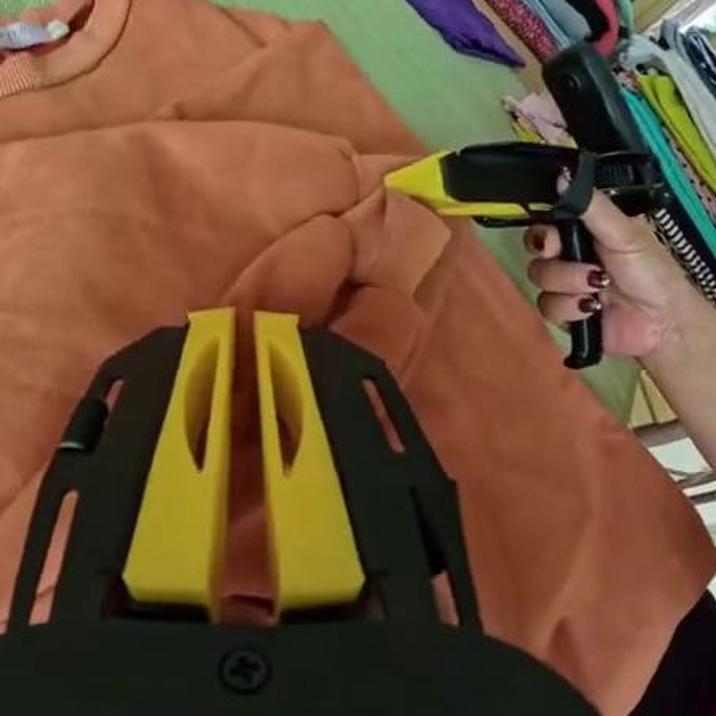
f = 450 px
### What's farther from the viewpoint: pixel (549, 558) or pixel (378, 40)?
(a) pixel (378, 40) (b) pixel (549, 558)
(a)

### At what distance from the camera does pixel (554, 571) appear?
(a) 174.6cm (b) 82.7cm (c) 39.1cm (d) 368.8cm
(c)

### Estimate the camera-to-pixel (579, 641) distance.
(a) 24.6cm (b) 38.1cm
(b)

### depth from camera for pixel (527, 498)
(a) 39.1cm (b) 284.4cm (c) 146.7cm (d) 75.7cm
(a)

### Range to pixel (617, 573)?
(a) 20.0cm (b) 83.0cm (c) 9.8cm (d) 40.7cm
(d)

